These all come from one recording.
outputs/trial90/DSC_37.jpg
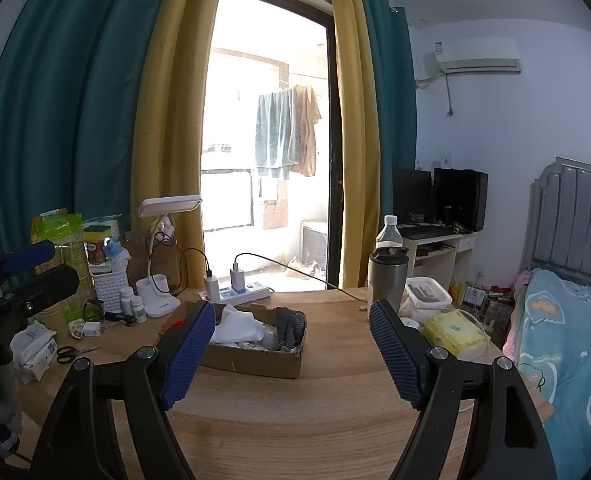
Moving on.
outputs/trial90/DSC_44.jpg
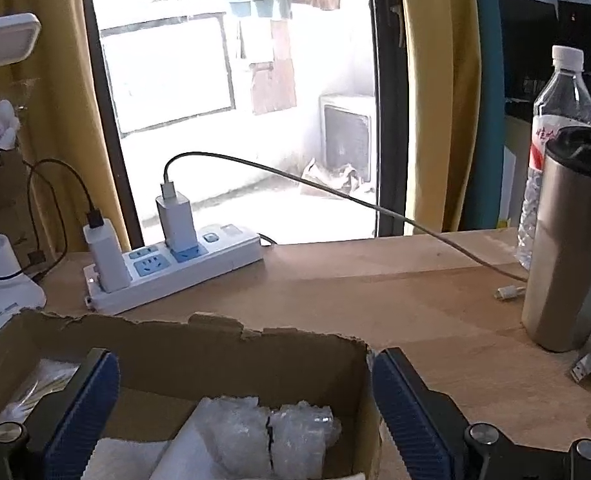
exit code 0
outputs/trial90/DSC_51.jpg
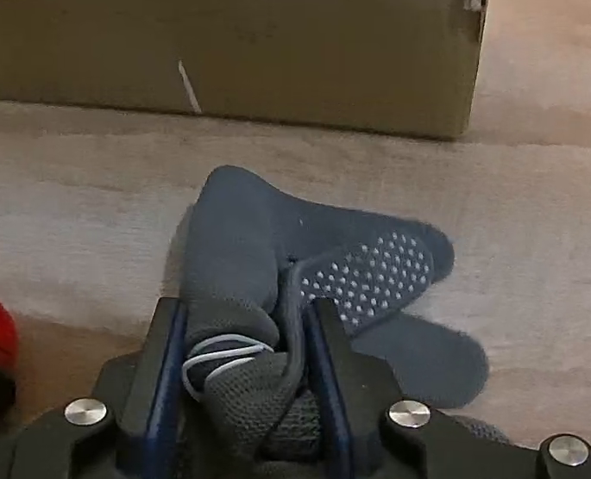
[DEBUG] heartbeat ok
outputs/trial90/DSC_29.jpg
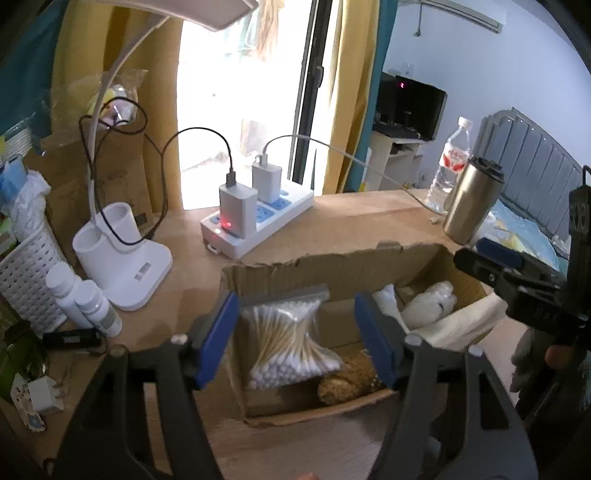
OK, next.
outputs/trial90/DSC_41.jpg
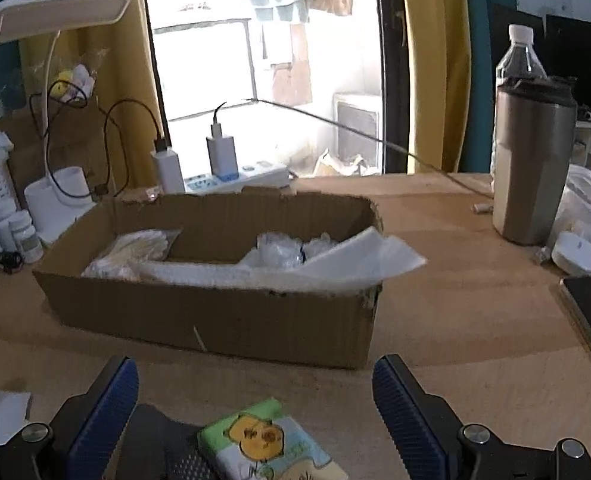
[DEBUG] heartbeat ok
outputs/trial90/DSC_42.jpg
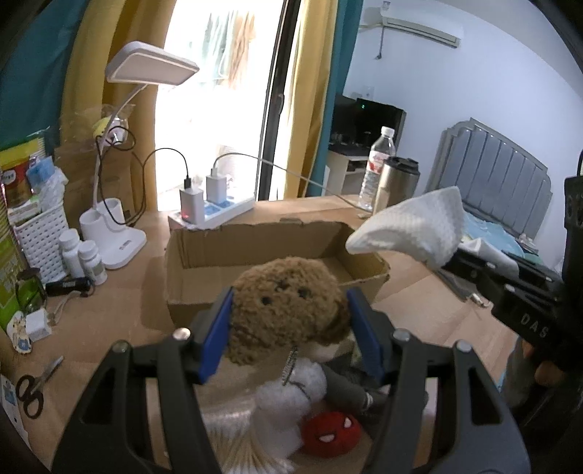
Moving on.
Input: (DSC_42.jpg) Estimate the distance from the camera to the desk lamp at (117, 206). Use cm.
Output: 28.9 centimeters
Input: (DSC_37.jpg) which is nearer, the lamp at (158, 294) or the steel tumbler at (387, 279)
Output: the steel tumbler
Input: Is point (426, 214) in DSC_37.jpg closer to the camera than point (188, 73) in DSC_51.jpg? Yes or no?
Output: no
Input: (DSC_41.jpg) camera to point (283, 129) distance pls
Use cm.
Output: 200.8 centimeters
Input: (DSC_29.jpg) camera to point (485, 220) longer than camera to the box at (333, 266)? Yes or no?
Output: yes
